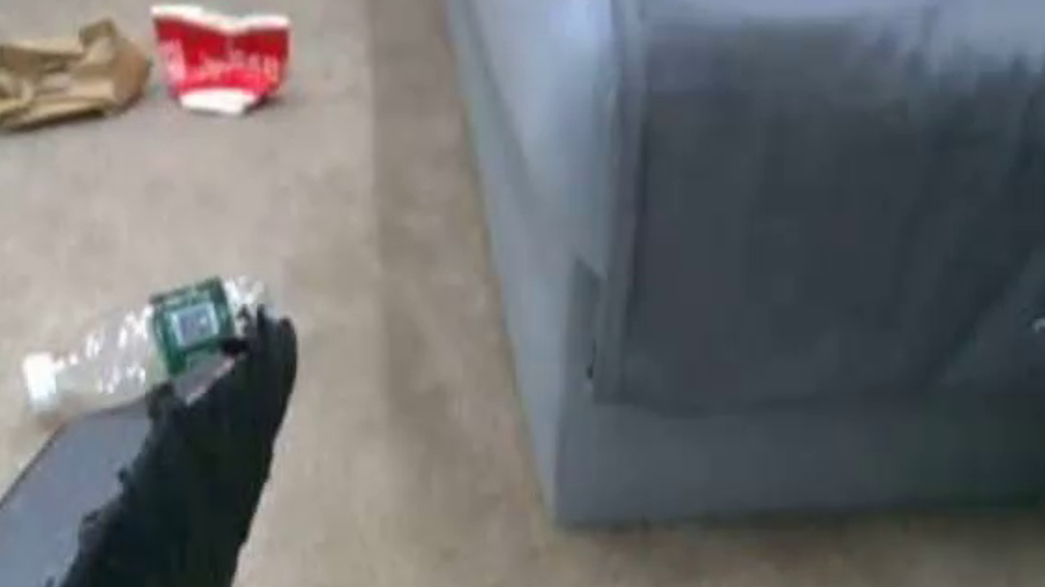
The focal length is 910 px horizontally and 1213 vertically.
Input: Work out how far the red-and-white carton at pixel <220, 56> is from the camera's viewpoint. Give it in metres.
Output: Roughly 1.117 m
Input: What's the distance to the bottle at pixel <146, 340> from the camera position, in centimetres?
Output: Roughly 71.2 cm
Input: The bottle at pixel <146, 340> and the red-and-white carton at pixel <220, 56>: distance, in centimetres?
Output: Roughly 49.7 cm
